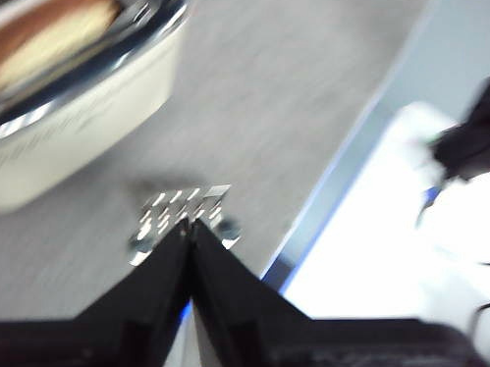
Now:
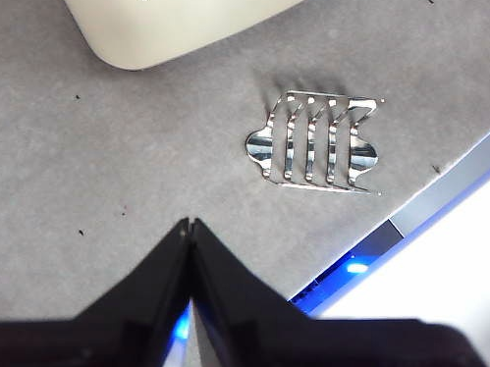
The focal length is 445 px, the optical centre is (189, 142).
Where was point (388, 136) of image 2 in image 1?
[244, 209]
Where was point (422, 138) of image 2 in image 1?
[268, 205]
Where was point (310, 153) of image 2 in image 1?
hidden
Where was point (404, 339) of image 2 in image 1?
on the gripper
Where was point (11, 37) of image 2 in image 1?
out of view
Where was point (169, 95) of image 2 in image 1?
[51, 221]
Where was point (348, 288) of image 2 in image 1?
hidden
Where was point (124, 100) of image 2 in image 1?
[8, 236]
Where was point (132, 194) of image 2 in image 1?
hidden
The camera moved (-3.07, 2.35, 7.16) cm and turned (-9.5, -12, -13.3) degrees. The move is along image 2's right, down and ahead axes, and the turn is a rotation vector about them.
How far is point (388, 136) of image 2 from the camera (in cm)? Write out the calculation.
Same point in image 1: (244, 209)
Lens distortion: small
Corrected for the turn = (244, 209) rotated by (9.5, 12, 13.3) degrees = (331, 159)
Parallax in x = 331 - 388 = -57 px
Pixels from centre = 331 - 189 = 142 px
Depth = (focal length × move right - pixels from centre × move ahead) / parallax = (445 × (-3.07) - 142 × 7.16) / (-57) = (-1366.15 - 1016.72) / (-57) = -2382.87 / (-57) = 41.8 cm
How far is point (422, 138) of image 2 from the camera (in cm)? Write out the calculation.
Same point in image 1: (268, 205)
Lens distortion: small
Corrected for the turn = (268, 205) rotated by (9.5, 12, 13.3) degrees = (358, 161)
Parallax in x = 358 - 422 = -64 px
Pixels from centre = 358 - 189 = 169 px
Depth = (focal length × move right - pixels from centre × move ahead) / parallax = (445 × (-3.07) - 169 × 7.16) / (-64) = (-1366.15 - 1210.04) / (-64) = -2576.19 / (-64) = 40.3 cm
